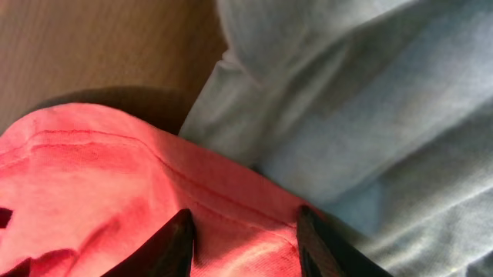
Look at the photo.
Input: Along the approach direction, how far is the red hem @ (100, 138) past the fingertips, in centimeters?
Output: Approximately 3.2 cm.
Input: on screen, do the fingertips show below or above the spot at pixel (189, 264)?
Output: The fingertips appear above the spot at pixel (189, 264) in the photo.
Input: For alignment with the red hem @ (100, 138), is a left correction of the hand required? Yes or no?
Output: yes
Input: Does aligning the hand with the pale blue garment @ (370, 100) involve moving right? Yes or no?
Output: yes
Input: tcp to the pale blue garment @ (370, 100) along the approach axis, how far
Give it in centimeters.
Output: 0.8 cm in the pointing direction.
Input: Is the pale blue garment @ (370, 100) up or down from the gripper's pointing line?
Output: The gripper should go up.
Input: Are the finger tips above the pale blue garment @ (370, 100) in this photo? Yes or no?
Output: No.
